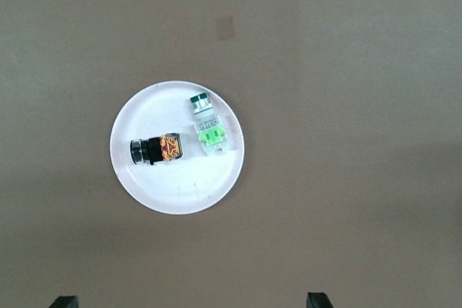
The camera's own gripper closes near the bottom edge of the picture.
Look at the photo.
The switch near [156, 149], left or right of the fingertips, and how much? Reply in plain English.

My estimate is 0.075 metres to the left.

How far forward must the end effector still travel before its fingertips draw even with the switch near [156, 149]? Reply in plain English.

Roughly 0.359 metres ahead of the tips.

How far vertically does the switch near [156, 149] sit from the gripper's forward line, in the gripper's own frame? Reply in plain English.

0.041 metres up.

